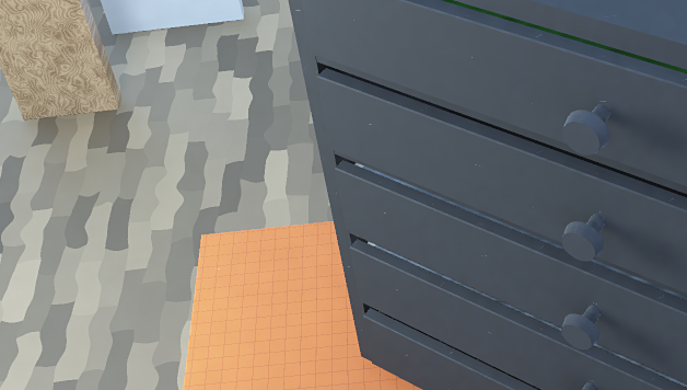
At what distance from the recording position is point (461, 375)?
0.931m

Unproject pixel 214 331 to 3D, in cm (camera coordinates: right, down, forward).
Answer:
(-13.3, 14.1, 110.4)

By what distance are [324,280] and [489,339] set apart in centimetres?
30.4

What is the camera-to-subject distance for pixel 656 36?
0.582m

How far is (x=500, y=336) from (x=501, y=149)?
207 mm

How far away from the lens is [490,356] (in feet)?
2.889

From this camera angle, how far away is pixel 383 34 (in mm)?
706

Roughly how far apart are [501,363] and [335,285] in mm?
290

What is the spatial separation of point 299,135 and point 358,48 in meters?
1.648

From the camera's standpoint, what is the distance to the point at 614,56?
0.604 meters

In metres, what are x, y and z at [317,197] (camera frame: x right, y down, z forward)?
(-0.054, 0.006, 2.222)

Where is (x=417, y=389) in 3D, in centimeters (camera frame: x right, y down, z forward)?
(7.1, 18.7, 101.6)

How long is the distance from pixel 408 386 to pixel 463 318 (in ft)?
0.578

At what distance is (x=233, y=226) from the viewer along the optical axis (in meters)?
2.196

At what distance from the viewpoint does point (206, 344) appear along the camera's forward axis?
109.3 cm

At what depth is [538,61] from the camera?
0.634 m

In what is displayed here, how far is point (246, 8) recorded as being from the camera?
2776 mm
